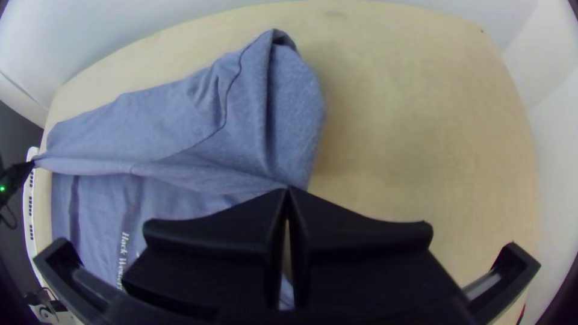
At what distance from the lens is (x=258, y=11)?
257 millimetres

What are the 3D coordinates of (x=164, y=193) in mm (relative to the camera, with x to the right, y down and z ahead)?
(-124, 55, 172)

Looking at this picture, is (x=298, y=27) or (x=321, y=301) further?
(x=298, y=27)

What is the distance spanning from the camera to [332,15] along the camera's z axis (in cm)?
23.7

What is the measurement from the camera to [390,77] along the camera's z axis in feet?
0.64

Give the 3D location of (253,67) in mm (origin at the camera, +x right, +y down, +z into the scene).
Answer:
(-29, -56, 157)

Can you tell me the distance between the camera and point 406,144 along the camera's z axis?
0.562 feet

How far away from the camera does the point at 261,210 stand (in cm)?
6.7

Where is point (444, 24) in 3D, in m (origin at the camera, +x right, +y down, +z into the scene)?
(0.241, -0.177, 0.218)

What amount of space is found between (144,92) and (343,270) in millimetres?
274

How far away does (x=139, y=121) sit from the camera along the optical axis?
195mm

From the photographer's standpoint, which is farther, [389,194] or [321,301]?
[389,194]

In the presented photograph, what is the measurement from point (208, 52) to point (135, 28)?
0.25m

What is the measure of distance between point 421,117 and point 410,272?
0.19 metres

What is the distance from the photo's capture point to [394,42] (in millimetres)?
212

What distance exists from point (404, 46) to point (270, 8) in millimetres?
191

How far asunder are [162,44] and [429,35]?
40.5 centimetres

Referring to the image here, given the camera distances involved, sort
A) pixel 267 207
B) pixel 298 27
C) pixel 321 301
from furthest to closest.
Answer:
1. pixel 298 27
2. pixel 267 207
3. pixel 321 301

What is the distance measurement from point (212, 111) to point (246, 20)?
165mm

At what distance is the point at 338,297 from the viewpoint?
29mm

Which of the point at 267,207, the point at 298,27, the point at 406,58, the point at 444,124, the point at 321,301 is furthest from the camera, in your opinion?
the point at 298,27

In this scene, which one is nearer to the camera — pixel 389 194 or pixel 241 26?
pixel 389 194

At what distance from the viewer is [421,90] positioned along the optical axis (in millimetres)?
187
